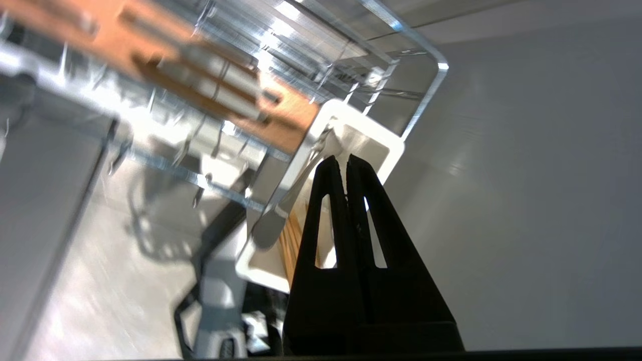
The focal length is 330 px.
The surface at (278, 299): more than 1200 mm from the lens or not?
(A) Yes
(B) No
-> (B)
How far apart are the surface at (278, 299) and the surface at (240, 338) in real space, point to point?
(A) 52 mm
(B) 113 mm
(C) 24 mm
-> (B)
What distance separates the surface at (240, 338) from the camera?
(A) 679 mm
(B) 1143 mm
-> (A)
